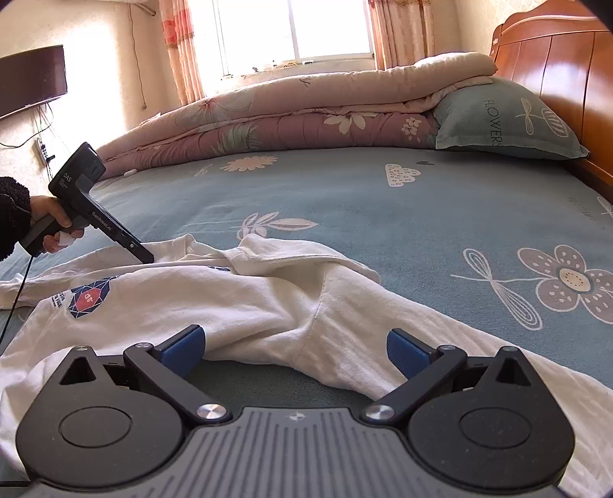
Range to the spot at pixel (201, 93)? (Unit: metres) 2.12 metres
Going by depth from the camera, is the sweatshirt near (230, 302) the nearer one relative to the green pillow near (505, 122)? Yep
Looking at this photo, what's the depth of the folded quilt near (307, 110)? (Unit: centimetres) 76 centimetres
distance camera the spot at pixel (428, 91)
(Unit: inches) 25 inches
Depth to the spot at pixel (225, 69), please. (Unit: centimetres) 217 centimetres
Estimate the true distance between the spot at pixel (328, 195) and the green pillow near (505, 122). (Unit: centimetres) 49 centimetres
